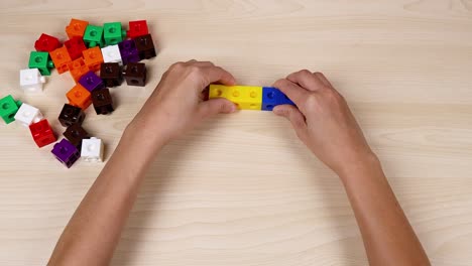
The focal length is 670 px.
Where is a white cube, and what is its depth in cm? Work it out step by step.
Pixel: (28, 115)
Endpoints: (15, 115), (41, 115)
Span in the image = 41 − 15 = 26 px
Real span ≈ 2.9 cm
Depth = focal length × real span ÷ span in the image = 670 × 2.9 ÷ 26 = 74.7 cm
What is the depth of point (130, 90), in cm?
76.5
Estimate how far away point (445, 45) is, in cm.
79.1
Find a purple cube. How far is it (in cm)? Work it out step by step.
Pixel: (66, 152)
Endpoints: (55, 143), (75, 161)
Span in the image = √((75 − 55)² + (161 − 143)²) = 27 px
Real span ≈ 2.8 cm
Depth = focal length × real span ÷ span in the image = 670 × 2.8 ÷ 27 = 69.5 cm
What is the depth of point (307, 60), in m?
0.783
